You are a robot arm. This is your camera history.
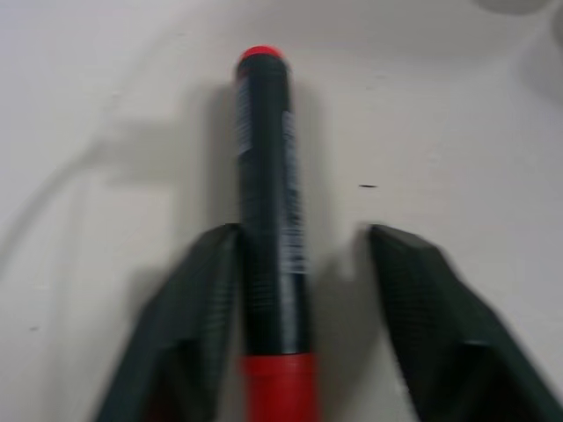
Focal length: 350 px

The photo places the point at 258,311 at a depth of 0.09 m.
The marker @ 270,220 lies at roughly 0.09 m from the camera.
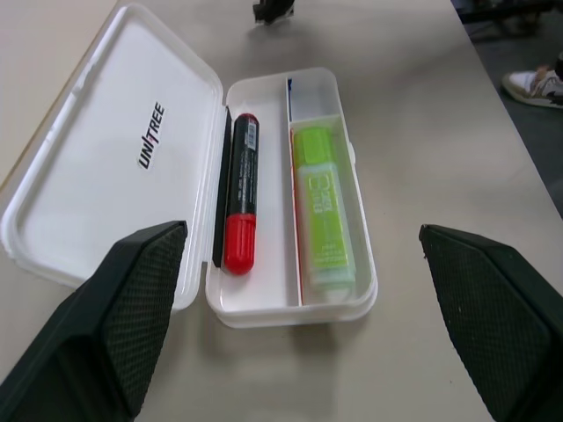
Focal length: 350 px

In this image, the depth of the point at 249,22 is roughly 0.37 m.
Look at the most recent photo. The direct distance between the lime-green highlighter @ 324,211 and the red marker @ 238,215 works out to 0.05 m.
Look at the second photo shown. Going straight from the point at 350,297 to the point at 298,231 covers 0.05 m.
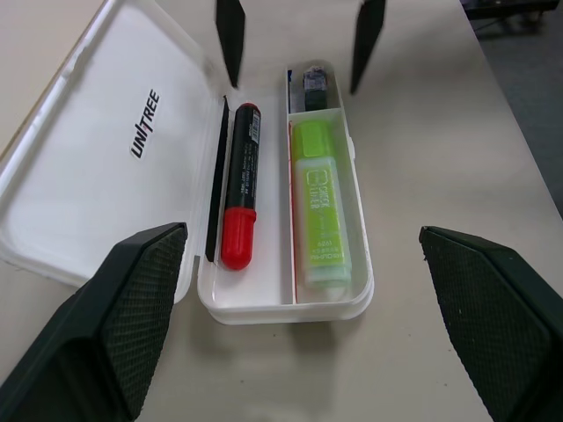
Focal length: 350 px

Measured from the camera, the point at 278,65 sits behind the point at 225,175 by 0.08 m.
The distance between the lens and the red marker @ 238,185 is 0.19 m.
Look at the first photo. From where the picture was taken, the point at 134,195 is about 0.11 m away.
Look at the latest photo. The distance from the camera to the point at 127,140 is 0.16 m.
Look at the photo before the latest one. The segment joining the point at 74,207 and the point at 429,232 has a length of 0.13 m.
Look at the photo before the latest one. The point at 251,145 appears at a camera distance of 0.23 m.
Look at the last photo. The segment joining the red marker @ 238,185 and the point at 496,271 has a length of 0.14 m.
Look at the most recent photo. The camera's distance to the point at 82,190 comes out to 0.13 m.
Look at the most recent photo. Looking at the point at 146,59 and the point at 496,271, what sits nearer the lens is the point at 496,271.
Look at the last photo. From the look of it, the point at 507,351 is 0.06 m from the camera.
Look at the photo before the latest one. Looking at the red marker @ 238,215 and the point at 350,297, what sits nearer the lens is the point at 350,297.
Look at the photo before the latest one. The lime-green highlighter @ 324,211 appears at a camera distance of 0.19 m.
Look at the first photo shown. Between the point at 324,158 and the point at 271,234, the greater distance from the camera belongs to the point at 324,158.
